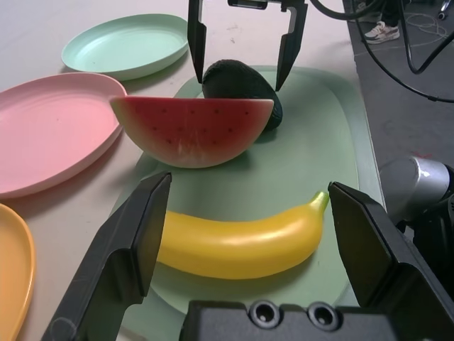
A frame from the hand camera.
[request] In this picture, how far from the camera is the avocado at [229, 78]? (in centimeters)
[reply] Estimated at 26 centimeters.
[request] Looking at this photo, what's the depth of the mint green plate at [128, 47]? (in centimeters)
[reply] Depth: 43 centimeters.
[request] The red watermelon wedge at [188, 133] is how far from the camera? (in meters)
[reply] I'd estimate 0.22 meters.
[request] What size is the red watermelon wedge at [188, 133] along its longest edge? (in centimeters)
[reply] Best guess, 11 centimeters.
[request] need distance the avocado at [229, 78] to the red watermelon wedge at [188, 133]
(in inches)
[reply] It's about 3 inches.
